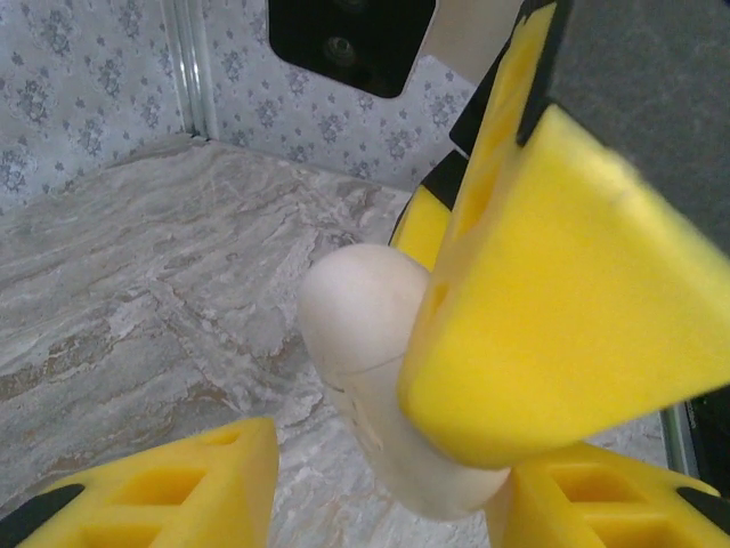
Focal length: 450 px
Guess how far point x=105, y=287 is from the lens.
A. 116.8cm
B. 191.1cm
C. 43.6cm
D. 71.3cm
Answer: C. 43.6cm
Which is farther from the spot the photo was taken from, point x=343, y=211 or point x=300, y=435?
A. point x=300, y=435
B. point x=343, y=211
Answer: B. point x=343, y=211
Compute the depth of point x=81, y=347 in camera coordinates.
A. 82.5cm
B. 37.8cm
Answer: B. 37.8cm
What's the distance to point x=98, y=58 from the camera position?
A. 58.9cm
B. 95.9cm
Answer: A. 58.9cm
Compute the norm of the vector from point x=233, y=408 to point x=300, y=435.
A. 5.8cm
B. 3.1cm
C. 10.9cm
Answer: A. 5.8cm
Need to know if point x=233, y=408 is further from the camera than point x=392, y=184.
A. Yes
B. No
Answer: B. No
